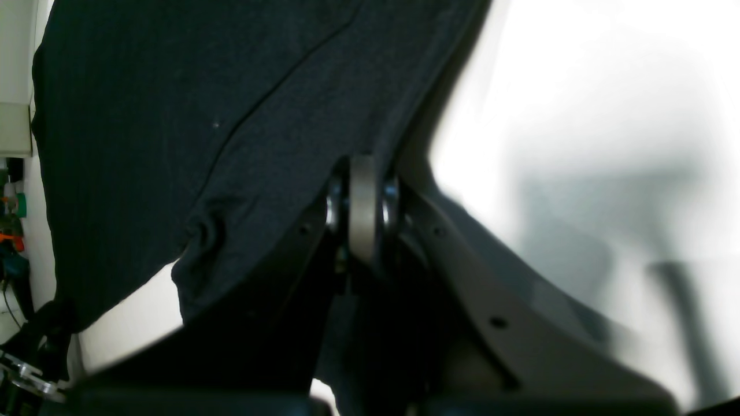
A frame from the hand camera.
The camera depth at the spot at 592,228 is 0.094 metres.
Measured point to point, the spot at 592,228 and the spot at 559,99 are 0.040 metres apart.
From where the picture was taken, the spot at 360,202 is about 0.095 metres away.
The estimated depth of the spot at 589,90 from the camera is 0.091 metres.
The distance between the lens and the spot at 526,145 is 0.102 metres.
